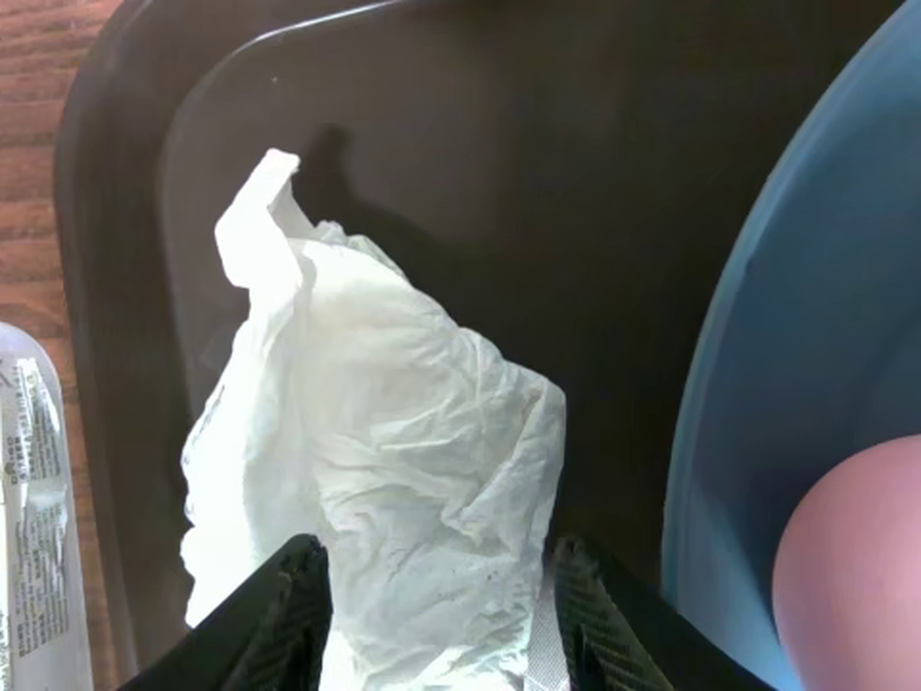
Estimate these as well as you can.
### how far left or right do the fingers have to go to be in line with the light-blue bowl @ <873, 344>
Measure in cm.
Around 8.2 cm to the right.

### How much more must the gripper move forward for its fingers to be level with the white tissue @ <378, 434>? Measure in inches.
Around 0.7 in forward.

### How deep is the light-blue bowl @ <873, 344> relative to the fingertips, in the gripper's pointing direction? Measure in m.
0.033 m more.

